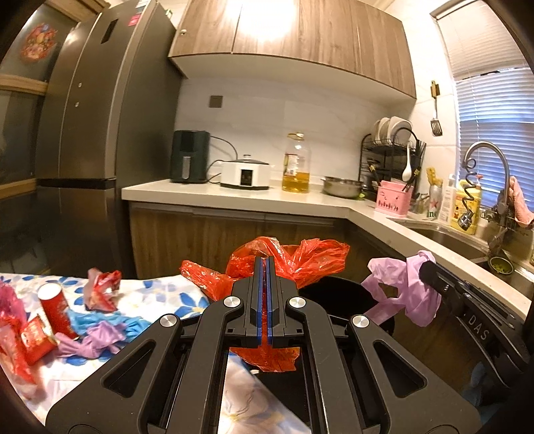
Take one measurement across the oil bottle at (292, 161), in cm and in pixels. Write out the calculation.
Physical span ≈ 15.1 cm
Endpoints: (283, 161), (310, 163)
Span in pixels = √((310 - 283)² + (163 - 161)²) = 27 px
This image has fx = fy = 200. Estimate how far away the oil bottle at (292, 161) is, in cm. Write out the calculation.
Depth = focal length × physical span / span in pixels = 200 × 15.1 / 27 = 111.9 cm
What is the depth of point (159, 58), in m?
0.724
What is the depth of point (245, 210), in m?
0.778
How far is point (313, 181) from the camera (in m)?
1.312
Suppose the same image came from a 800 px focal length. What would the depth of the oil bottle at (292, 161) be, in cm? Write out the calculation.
Depth = focal length × physical span / span in pixels = 800 × 15.1 / 27 = 447.4 cm
